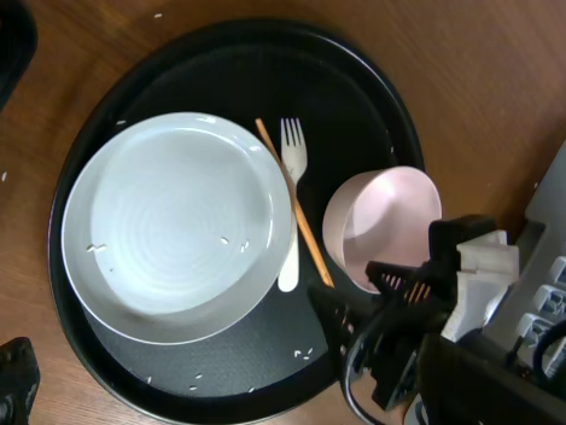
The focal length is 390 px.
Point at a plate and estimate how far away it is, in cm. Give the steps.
Location: (176, 219)
Edge pixels: (92, 312), (261, 143)
Apparent size = sqrt((261 - 92)**2 + (312 - 143)**2) = 239 px
Real size ~ 18.7 cm
Depth = focal length * real size / apparent size = 390 * 18.7 / 239 = 30.5 cm
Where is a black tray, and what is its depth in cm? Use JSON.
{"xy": [268, 70], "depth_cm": 32.5}
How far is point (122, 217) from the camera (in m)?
0.30
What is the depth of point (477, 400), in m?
0.07
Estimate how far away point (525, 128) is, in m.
0.48
